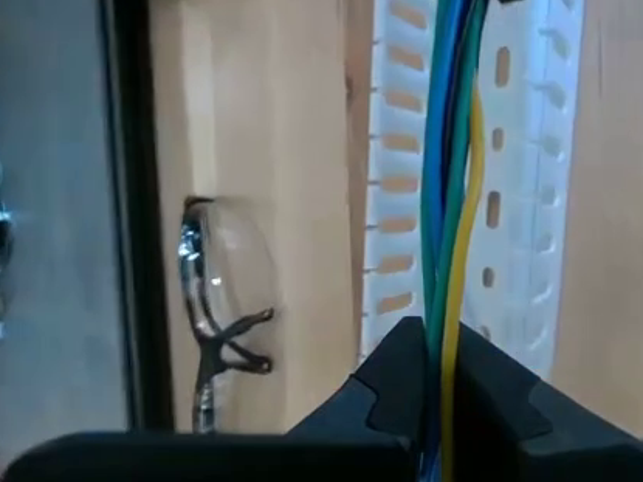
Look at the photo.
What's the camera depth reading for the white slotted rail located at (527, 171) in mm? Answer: 163
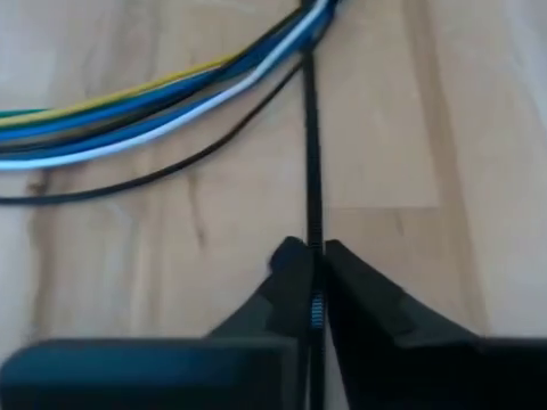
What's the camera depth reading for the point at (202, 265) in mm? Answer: 106
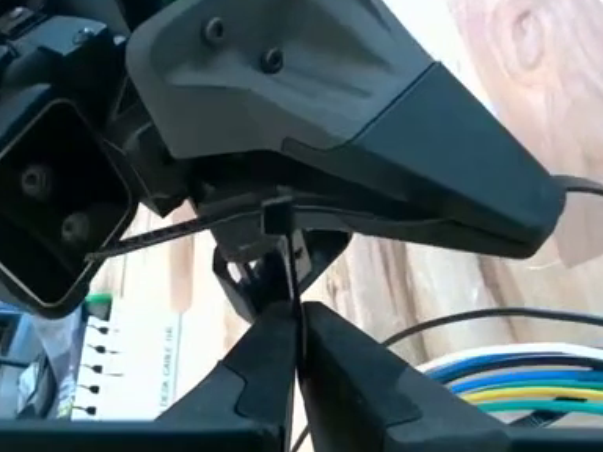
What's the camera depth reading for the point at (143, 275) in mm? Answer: 432
